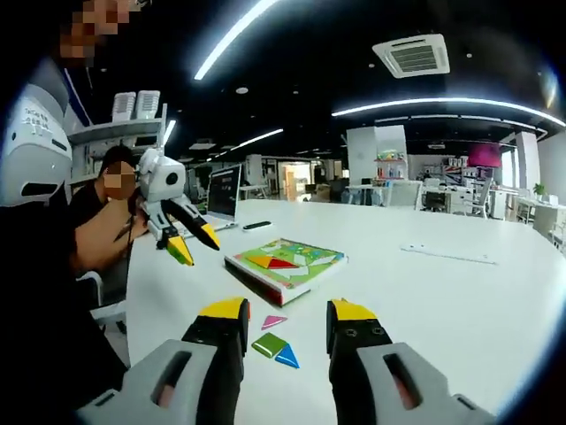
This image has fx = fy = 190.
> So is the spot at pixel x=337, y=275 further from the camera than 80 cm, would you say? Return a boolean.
false
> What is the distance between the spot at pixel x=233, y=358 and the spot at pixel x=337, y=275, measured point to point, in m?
approximately 0.313 m
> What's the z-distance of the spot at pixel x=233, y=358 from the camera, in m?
approximately 0.062 m
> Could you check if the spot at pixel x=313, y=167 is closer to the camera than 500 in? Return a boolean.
true
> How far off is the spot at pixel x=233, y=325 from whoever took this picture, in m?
approximately 0.077 m
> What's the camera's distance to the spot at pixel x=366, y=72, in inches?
approximately 83.9 in
